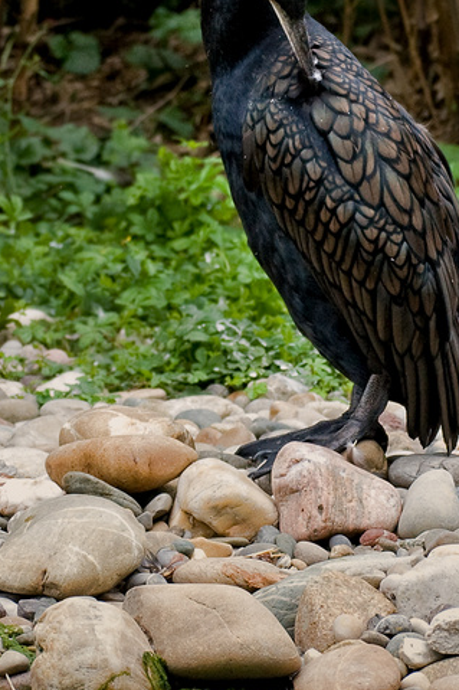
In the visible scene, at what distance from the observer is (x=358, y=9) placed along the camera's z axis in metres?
15.8

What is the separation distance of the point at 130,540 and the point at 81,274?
3.73m

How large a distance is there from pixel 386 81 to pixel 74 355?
624 centimetres

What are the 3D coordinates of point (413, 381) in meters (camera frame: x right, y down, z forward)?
(0.36, 0.07, 6.69)

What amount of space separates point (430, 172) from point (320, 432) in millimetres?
573

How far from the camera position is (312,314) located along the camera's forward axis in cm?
698

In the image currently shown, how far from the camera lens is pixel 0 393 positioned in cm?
830

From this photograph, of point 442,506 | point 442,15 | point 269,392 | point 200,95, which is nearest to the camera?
point 442,506

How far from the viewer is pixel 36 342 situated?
9.27 meters

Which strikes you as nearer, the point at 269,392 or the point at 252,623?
the point at 252,623

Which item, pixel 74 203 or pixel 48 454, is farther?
pixel 74 203

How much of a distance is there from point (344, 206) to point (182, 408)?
63.6 inches

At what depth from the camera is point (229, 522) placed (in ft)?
20.9

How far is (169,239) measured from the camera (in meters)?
10.4

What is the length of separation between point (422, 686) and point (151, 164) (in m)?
7.76

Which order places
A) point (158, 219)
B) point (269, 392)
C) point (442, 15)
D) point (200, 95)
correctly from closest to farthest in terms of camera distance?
point (269, 392), point (158, 219), point (442, 15), point (200, 95)

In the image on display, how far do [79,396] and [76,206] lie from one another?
3561 millimetres

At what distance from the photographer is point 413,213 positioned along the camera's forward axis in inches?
259

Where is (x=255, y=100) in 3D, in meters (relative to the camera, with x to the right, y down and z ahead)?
(0.05, -0.48, 6.72)

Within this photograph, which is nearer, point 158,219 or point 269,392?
point 269,392

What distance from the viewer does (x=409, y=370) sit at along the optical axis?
22.0 feet

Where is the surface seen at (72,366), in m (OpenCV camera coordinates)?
(-0.40, 0.05, 8.82)

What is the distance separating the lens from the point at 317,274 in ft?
22.2
